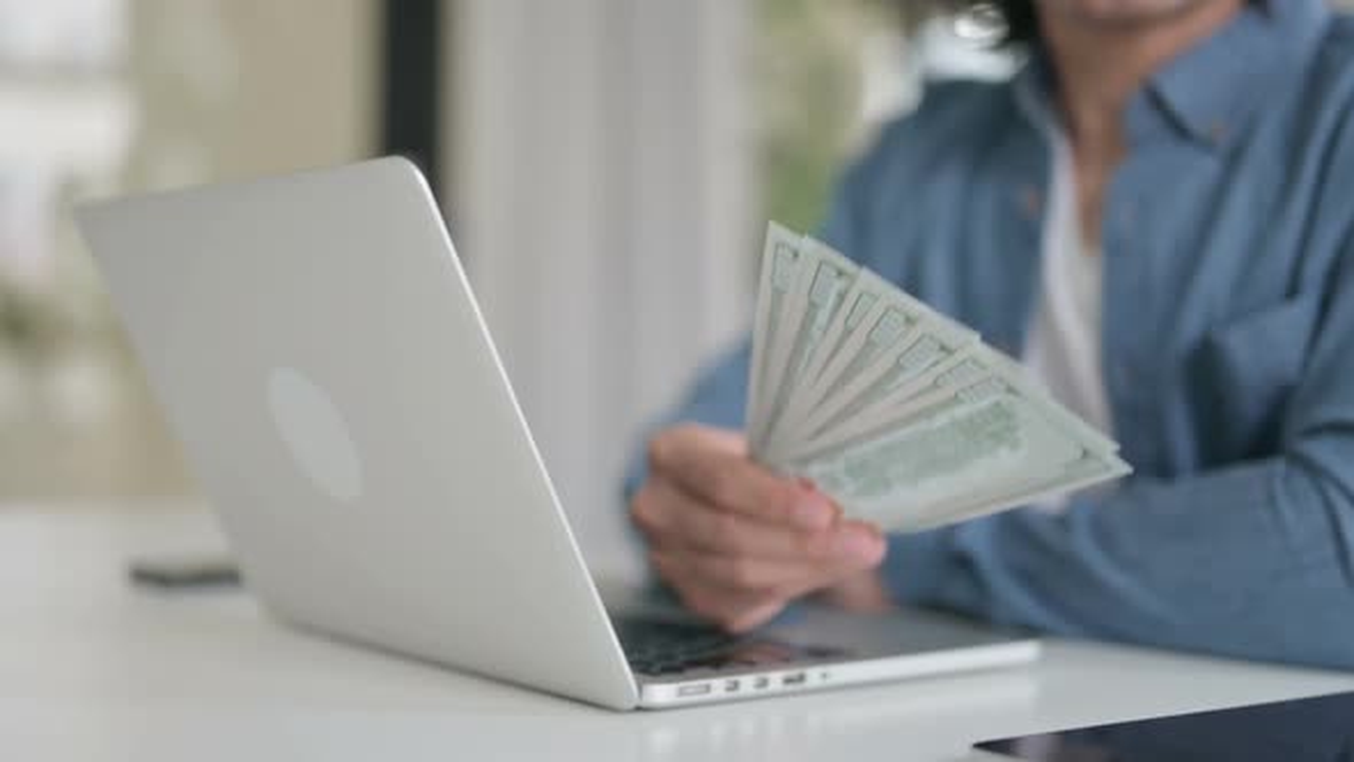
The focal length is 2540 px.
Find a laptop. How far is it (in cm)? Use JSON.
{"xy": [421, 455], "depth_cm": 108.1}
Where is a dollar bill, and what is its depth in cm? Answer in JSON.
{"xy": [769, 315], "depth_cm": 109.8}
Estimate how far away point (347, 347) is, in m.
1.090
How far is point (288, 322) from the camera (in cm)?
112.3
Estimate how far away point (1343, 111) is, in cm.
140.2
